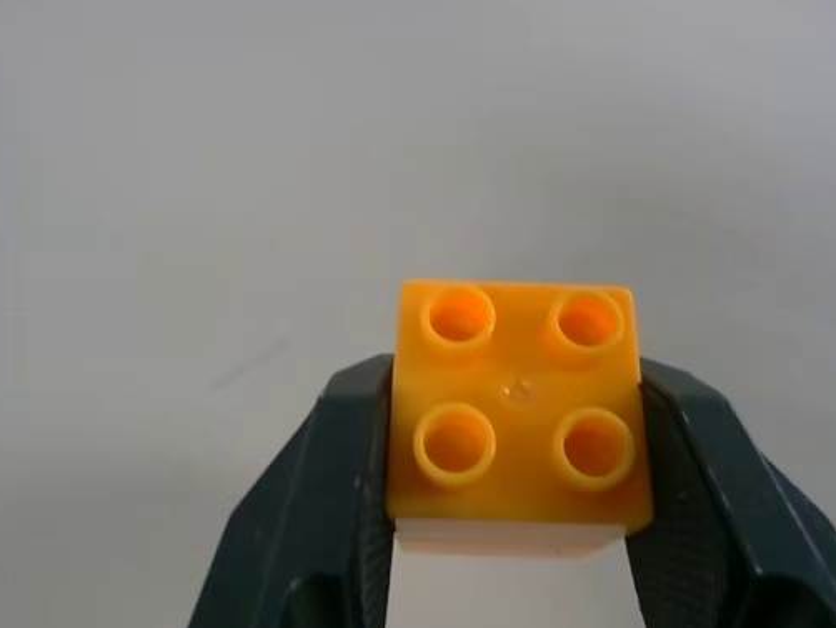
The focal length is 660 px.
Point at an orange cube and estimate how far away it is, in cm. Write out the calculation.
Pixel: (520, 413)
Endpoints: (391, 415), (643, 421)
Apparent span = √((643 - 391)² + (421 - 415)²) = 252 px
Actual span ≈ 3.2 cm
Distance from the camera = focal length · actual span / apparent span = 660 · 3.2 / 252 = 8.4 cm
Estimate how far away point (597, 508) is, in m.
0.08
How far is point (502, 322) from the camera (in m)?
0.09
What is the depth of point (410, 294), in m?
0.09
